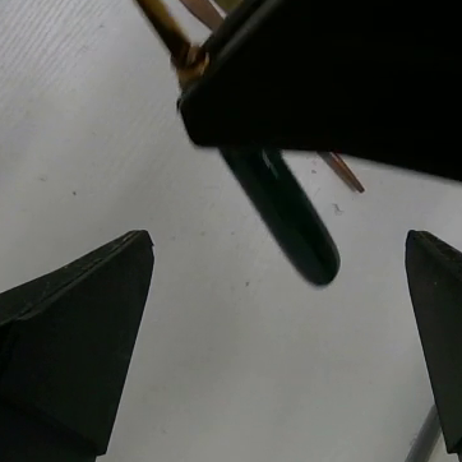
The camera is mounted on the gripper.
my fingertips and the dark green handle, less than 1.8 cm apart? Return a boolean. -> false
